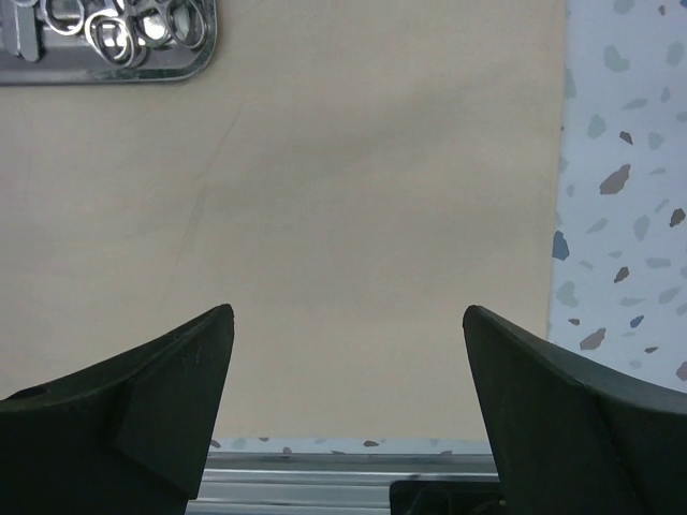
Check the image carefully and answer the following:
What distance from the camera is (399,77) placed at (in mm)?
256

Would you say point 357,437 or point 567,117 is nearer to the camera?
point 567,117

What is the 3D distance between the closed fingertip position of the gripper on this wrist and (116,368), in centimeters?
7.8

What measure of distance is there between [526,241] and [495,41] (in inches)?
5.03

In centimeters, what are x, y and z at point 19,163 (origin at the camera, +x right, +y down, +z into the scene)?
(-24.2, -7.3, 30.3)

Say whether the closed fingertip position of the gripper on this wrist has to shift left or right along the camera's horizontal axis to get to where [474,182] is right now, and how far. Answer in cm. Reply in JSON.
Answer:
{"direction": "right", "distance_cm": 8.2}

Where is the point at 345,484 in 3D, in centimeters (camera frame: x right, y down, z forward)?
(-0.7, 20.8, 39.7)

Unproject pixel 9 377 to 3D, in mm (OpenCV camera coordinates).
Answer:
(-319, 105, 388)

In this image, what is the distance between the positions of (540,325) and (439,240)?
0.331 ft

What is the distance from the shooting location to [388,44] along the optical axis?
250 millimetres

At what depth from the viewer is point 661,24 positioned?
0.232 metres

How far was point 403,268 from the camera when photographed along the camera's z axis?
305 millimetres

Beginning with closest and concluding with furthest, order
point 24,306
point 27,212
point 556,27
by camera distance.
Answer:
point 556,27 → point 27,212 → point 24,306

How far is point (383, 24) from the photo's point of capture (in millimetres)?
246

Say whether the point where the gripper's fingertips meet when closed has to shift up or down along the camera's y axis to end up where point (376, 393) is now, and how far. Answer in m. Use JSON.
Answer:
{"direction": "down", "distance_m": 0.089}

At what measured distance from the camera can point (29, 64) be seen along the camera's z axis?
10.69 inches

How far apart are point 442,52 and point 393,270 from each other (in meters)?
0.145

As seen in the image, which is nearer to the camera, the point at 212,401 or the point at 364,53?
the point at 212,401

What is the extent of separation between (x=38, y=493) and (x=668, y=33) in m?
0.325

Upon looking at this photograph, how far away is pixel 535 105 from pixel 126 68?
25.7cm

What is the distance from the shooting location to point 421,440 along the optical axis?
367 millimetres

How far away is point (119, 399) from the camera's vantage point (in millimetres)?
76

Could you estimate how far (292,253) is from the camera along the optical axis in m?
0.309

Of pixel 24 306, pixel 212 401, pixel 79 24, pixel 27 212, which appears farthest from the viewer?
pixel 24 306

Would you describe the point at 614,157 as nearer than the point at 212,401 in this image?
No

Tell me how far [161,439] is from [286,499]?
375mm

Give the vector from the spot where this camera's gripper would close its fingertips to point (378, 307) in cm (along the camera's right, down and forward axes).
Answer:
(2.1, 1.5, 16.9)
